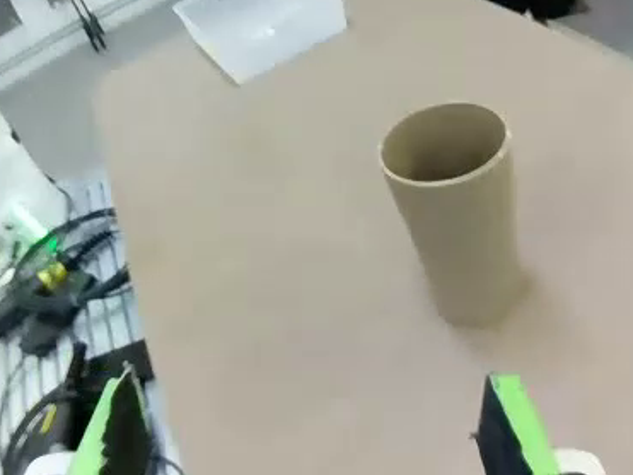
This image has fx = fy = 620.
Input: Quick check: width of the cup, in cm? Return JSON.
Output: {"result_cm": 7.3}
